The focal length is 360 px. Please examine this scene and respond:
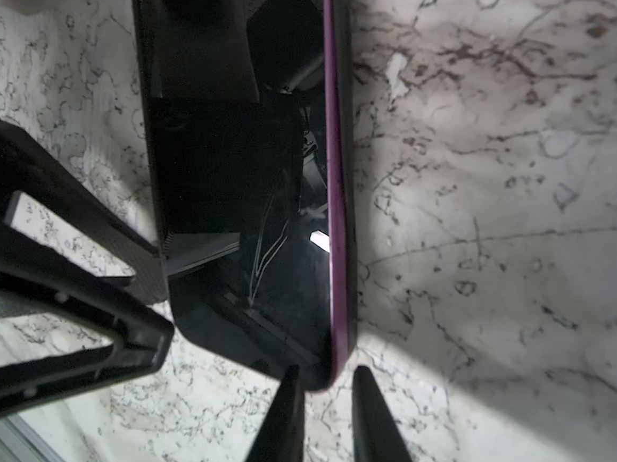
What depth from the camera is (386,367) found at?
4.58 inches

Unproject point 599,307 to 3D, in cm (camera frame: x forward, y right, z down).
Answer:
(8.3, 6.9, 1.7)

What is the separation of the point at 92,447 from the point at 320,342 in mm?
189

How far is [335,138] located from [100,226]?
0.09 m

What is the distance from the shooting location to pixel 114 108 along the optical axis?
0.14m

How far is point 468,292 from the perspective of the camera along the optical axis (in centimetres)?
9.7

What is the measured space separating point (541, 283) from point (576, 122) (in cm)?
3.7

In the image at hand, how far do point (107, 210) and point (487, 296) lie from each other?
0.13 metres

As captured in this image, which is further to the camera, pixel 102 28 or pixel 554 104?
pixel 102 28

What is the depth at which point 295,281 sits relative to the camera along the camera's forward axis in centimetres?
11.4

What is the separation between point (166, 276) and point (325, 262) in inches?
2.65

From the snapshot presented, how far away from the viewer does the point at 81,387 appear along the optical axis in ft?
0.36

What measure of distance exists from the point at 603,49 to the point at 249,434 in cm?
16.7

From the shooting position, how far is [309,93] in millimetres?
96

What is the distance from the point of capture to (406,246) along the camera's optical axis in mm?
102

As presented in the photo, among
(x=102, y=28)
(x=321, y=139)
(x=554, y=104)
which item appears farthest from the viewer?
(x=102, y=28)

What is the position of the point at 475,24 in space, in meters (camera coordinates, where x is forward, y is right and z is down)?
(0.077, 0.039, -0.046)

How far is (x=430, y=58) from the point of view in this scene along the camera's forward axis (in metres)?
0.08

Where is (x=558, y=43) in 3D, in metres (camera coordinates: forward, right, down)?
(0.071, 0.055, -0.038)

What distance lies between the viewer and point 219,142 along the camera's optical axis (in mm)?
113

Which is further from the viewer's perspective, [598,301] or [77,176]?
[77,176]

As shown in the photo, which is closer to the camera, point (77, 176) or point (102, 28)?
point (102, 28)

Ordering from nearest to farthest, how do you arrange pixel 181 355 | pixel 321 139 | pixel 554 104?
pixel 554 104 → pixel 321 139 → pixel 181 355
